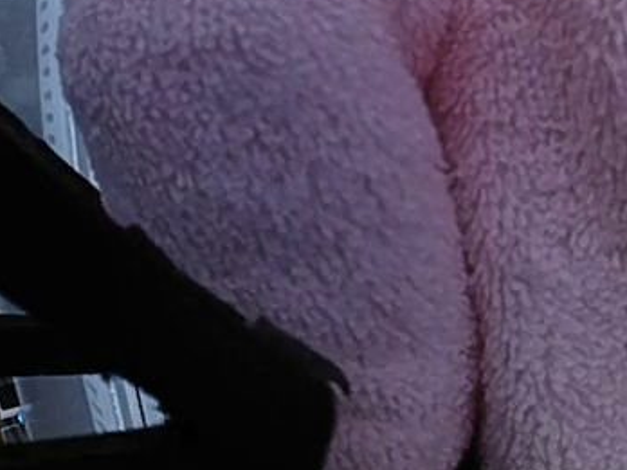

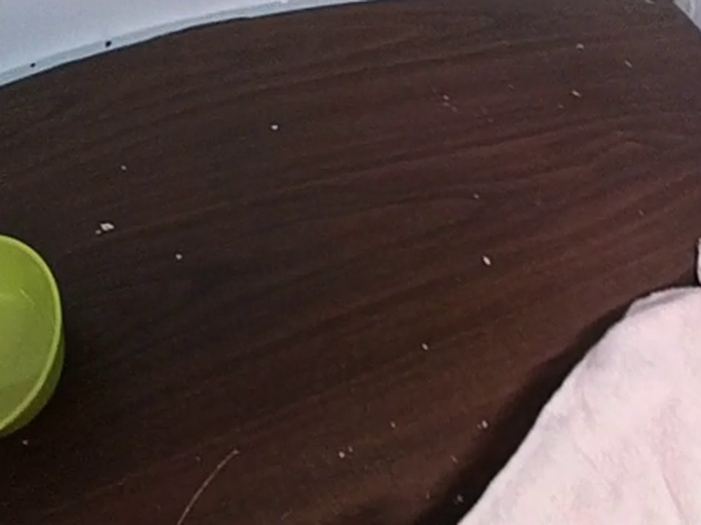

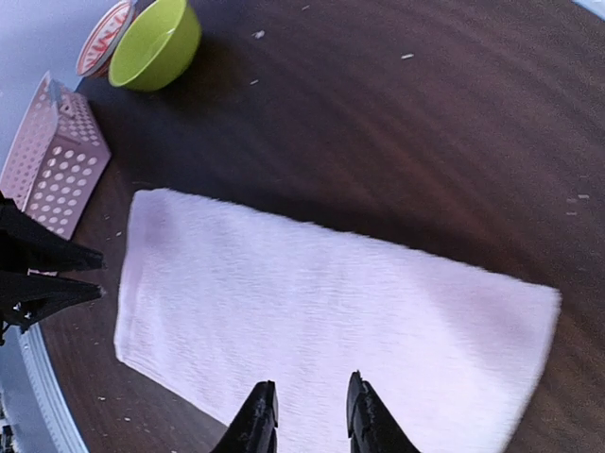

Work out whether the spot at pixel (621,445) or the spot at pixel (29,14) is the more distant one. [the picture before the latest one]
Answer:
the spot at pixel (29,14)
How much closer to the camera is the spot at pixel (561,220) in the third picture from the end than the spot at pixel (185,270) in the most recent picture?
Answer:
15.3 centimeters
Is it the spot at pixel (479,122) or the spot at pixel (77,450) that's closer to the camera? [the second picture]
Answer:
the spot at pixel (77,450)
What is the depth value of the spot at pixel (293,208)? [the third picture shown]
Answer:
20.7 centimeters
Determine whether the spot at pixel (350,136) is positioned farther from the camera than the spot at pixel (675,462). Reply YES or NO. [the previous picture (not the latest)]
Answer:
YES
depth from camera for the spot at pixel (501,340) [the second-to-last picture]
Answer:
34.2 centimeters
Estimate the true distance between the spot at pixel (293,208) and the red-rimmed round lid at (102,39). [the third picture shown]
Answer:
39.1 centimeters
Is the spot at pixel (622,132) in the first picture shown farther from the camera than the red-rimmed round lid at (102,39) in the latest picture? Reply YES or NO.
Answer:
NO
